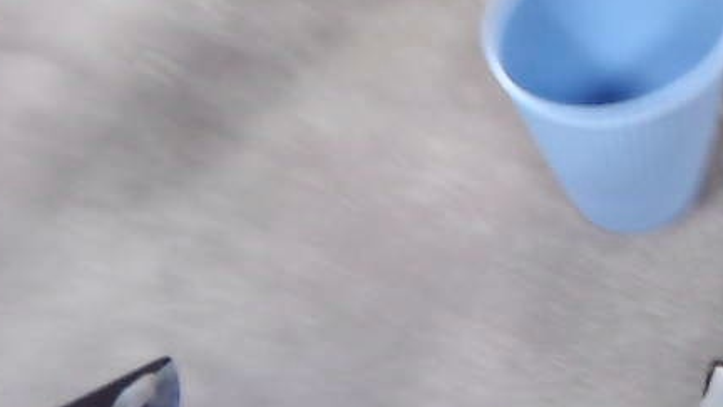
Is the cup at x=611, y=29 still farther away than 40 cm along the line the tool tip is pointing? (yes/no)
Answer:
No.
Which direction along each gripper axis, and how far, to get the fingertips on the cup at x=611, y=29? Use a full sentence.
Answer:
It's 0.067 m right, 0.039 m up and 0.197 m forward in the gripper's frame.
